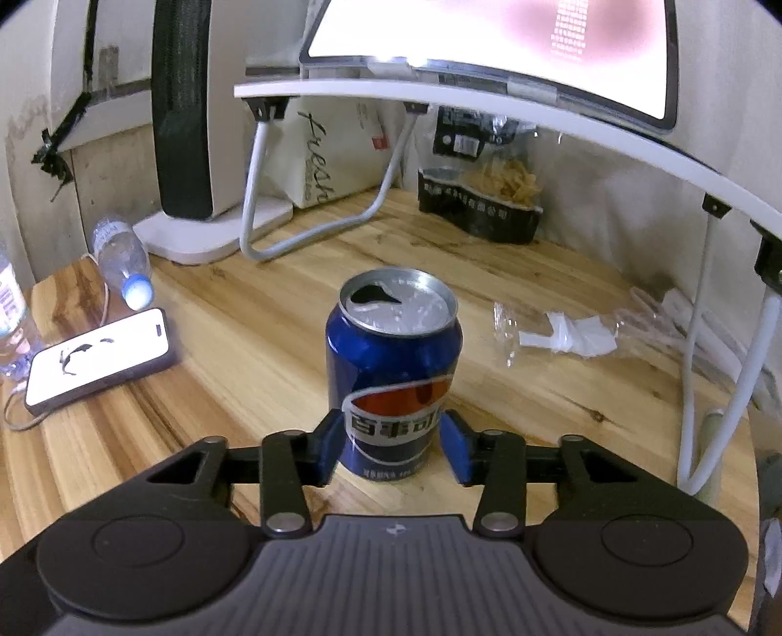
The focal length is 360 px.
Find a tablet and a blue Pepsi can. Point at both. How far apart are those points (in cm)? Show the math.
Tablet: at (606, 54), depth ≈ 13.1 cm
Blue Pepsi can: at (392, 328), depth ≈ 14.7 cm
Gap across the image ≈ 19.5 cm
Depth gap = 14.7 - 13.1 = 1.6 cm
Total distance = √(gap across the image² + depth gap²) = √(19.5² + 1.6²) = 19.6 cm
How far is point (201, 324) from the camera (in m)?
0.30
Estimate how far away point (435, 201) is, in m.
0.57
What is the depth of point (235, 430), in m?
0.22
